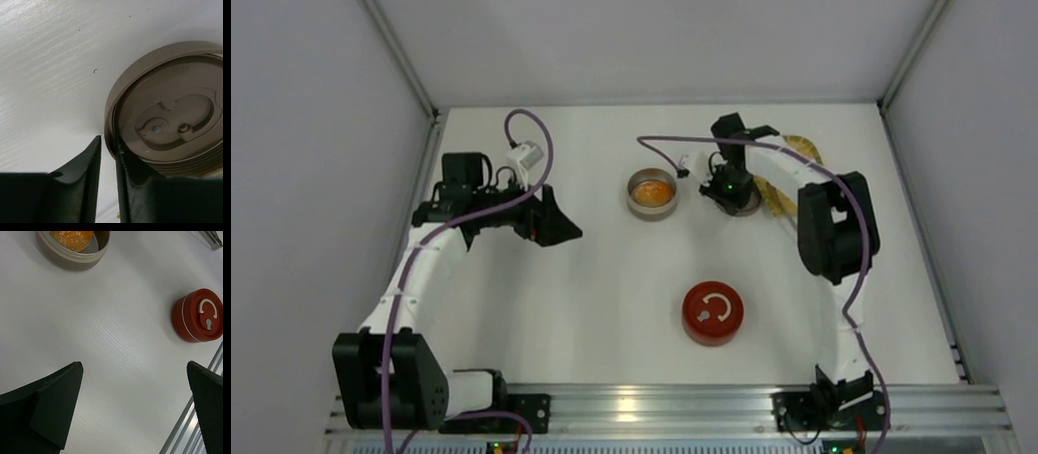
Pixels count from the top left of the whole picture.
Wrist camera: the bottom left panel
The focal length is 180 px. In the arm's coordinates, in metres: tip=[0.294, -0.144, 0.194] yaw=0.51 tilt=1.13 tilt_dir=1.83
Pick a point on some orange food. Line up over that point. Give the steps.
Orange food: at (72, 237)
Going straight down, the gripper lands at: (84, 372)
Gap right in the image ≈ -0.042 m
Gap up in the image ≈ 0.204 m
Image right, in the arm's axes = (cos(yaw), sin(yaw)) = (cos(0.51), sin(0.51)) = (0.873, 0.488)
Image up, in the arm's axes = (-sin(yaw), cos(yaw)) = (-0.488, 0.873)
Move = gap right × image right + gap up × image up = -0.042 × (0.873, 0.488) + 0.204 × (-0.488, 0.873) = (-0.136, 0.158) m
Goal = tip + move = (0.294, -0.144) + (-0.136, 0.158) = (0.158, 0.014) m
Length of the move = √((-0.136)² + 0.158²) = 0.208 m
Already lined up (within 0.02 m)? 0.208 ≥ 0.02, so no
